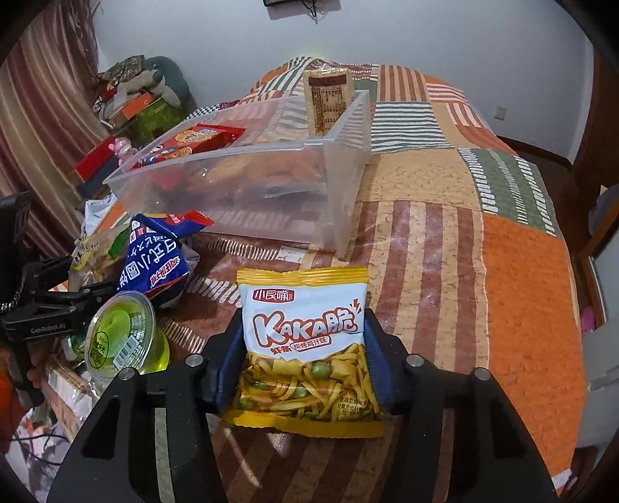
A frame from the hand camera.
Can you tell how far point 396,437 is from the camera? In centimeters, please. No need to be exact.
It's roughly 8 centimeters from the lens.
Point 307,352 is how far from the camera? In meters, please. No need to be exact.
It's about 0.09 meters away.
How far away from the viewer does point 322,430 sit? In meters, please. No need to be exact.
0.07 meters, roughly.
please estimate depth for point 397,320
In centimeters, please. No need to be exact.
Approximately 12 centimeters.
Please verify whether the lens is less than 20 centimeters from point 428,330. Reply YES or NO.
YES
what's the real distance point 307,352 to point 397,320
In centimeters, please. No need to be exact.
Close to 5 centimeters.
